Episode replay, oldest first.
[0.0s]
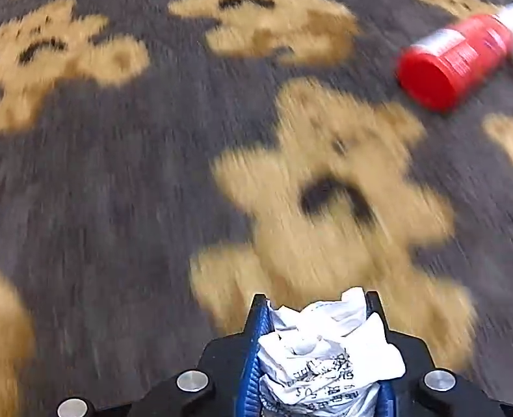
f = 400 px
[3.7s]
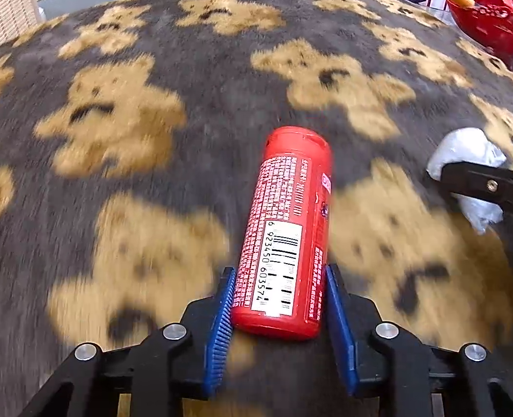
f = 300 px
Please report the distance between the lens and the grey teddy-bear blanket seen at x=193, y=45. 23.1 centimeters
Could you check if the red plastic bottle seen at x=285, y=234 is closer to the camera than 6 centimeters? no
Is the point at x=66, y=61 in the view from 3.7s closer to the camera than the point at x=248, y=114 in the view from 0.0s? no
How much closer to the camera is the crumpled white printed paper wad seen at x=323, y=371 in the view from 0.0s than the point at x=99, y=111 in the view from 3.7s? 9.4 centimeters
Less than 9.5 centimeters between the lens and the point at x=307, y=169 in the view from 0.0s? no
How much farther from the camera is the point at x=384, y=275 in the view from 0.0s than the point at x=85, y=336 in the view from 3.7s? 2.6 centimeters
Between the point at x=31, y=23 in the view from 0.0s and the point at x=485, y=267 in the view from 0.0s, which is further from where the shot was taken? the point at x=31, y=23 in the view from 0.0s
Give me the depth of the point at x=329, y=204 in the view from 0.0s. 14.8 centimeters
